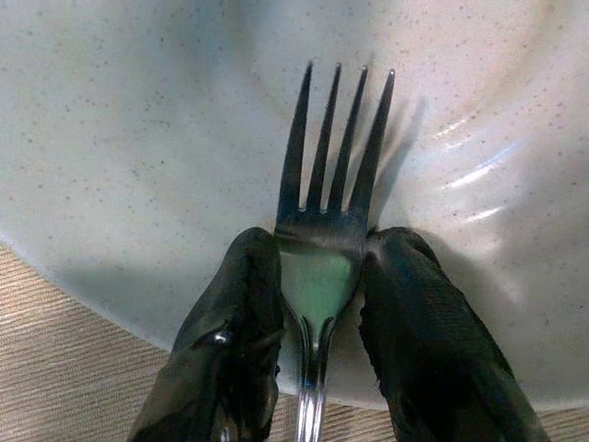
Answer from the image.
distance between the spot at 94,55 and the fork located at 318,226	0.075 metres
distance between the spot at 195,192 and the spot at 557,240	0.094 metres
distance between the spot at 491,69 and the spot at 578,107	0.023 metres
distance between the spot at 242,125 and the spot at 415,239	0.056 metres
